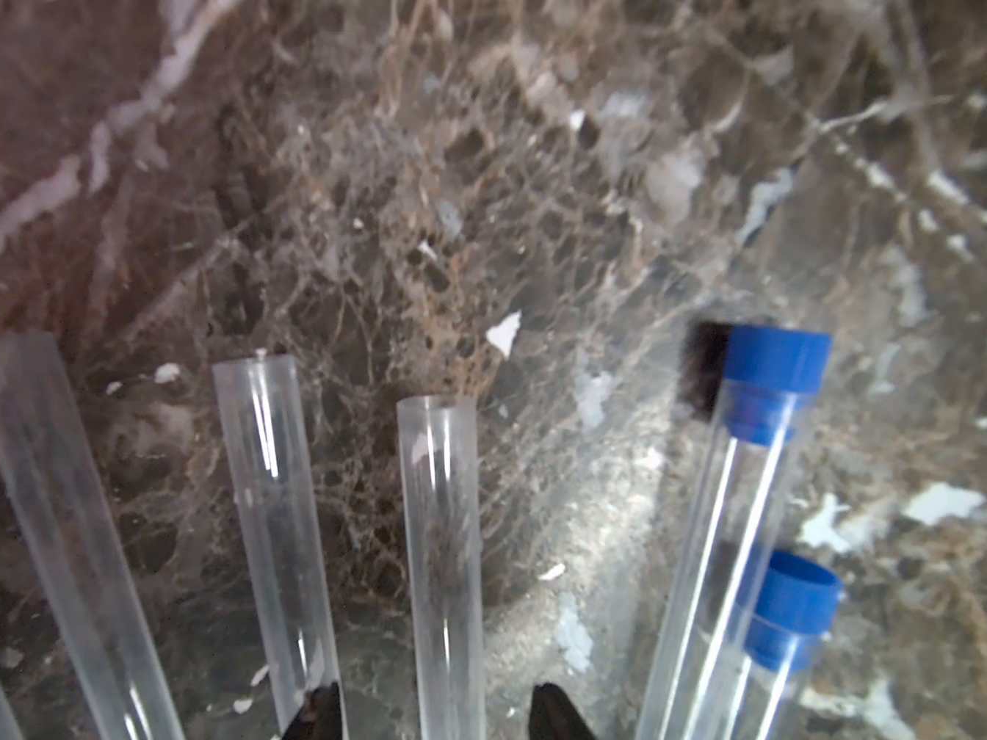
Tell me the actual length of the blue stopper near (800, 595). Round it. Tell me briefly. My estimate is 2cm.
How far away from the viewer does the tube near (433, 420) sit? Round it. Tell me briefly. Close to 10cm.
At what distance from the camera does the blue stopper near (800, 595) appear? Round it. Tell me briefly. I'd estimate 9cm.
How far are the blue stopper near (800, 595) and the tube near (433, 420) from each other? Round it. Tell me briefly. Looks like 8cm.
